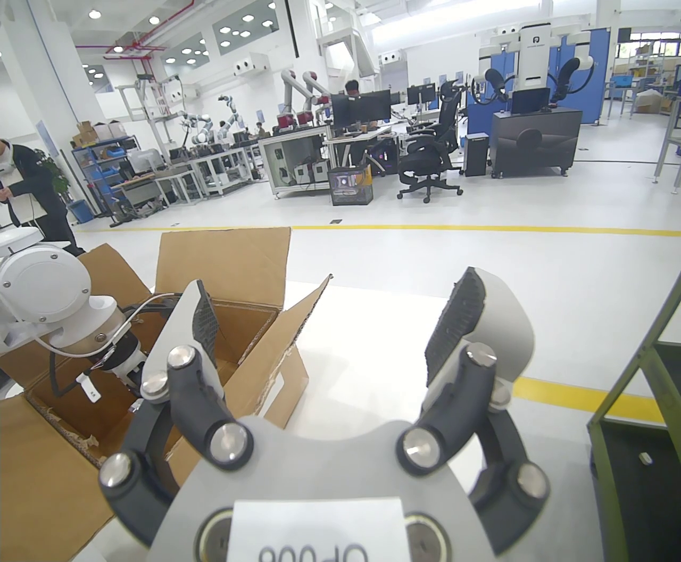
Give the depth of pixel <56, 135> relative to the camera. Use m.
4.37 metres.
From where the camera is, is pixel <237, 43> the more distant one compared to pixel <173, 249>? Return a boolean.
True
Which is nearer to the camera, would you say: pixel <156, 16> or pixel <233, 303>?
Pixel <233, 303>, by the look of it.
